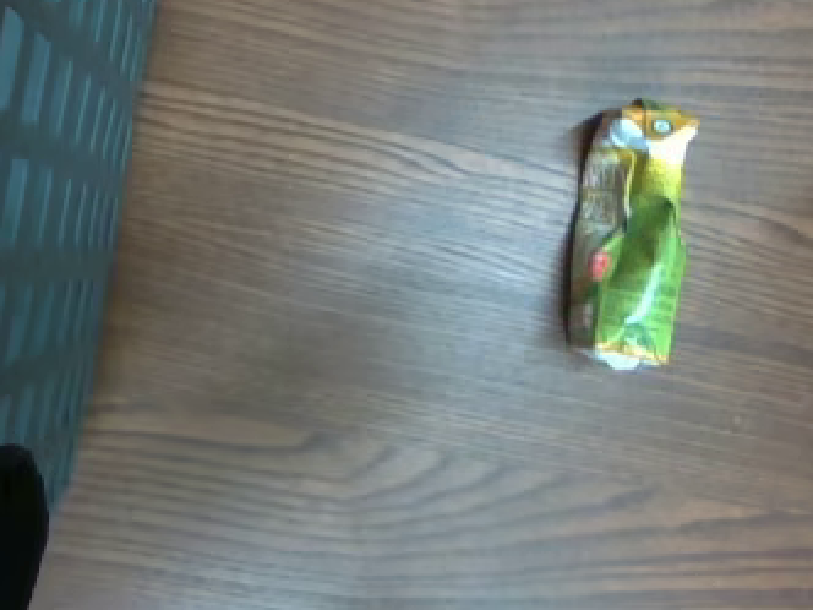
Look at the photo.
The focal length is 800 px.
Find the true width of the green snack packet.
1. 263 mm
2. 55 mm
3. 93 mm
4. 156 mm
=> 2
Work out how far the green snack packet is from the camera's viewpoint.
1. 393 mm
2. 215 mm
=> 1
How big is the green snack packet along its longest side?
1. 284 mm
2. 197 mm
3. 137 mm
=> 3
